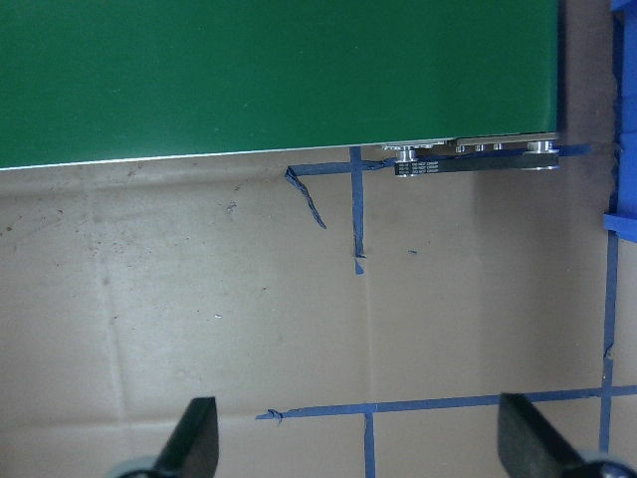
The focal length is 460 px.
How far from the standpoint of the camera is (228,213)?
1.418 feet

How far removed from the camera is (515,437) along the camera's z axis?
132 mm

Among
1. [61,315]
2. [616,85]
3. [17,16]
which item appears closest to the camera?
[17,16]

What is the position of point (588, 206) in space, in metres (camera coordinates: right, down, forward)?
(0.249, -0.030, 0.429)

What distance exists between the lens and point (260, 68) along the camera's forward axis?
1.133 feet

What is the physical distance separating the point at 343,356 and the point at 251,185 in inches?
7.38

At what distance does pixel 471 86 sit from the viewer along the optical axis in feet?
1.136

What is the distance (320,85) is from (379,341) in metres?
0.246

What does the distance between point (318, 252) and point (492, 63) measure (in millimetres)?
215

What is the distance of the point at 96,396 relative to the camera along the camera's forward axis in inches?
18.24

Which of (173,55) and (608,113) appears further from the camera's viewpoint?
(608,113)

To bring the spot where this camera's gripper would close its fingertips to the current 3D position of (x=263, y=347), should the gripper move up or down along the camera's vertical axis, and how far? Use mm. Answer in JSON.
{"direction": "down", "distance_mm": 48}

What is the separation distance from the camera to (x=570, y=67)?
40.8 centimetres

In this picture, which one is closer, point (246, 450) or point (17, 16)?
point (17, 16)

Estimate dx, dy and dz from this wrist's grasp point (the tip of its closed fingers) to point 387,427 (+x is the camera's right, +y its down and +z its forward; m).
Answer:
(0.056, 0.132, 0.306)

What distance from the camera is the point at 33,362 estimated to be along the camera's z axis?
458mm

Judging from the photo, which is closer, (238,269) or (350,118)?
(350,118)

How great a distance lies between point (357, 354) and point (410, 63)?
0.882 ft

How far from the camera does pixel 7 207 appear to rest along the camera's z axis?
433 mm

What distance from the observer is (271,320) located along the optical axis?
1.473 feet

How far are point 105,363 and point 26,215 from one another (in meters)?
0.161

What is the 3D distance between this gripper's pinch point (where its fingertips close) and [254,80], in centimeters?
26.4

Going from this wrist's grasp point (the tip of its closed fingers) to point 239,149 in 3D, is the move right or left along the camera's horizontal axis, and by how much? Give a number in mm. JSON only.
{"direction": "left", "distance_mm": 74}

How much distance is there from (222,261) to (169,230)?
57mm

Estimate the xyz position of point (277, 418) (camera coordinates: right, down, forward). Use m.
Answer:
(-0.044, 0.181, 0.466)

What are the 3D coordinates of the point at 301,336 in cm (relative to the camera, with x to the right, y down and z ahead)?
(-1.9, 9.5, 45.2)

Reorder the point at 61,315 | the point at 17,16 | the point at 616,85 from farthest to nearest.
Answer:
the point at 61,315 > the point at 616,85 > the point at 17,16
